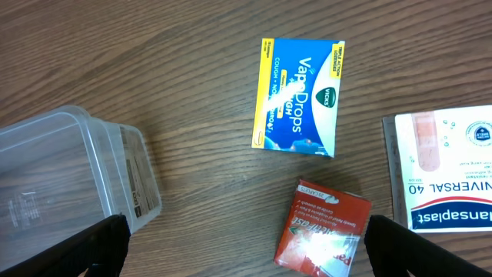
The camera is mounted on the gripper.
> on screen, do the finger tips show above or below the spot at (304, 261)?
above
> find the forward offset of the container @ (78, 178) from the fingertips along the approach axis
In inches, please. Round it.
7 inches
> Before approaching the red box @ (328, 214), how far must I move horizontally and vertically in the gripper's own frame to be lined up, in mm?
79 millimeters right, 92 millimeters down
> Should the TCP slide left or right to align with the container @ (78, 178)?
left
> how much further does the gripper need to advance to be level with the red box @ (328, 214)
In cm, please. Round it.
11 centimeters
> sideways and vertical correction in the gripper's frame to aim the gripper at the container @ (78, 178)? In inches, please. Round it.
8 inches left, 4 inches down
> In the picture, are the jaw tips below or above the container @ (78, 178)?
below
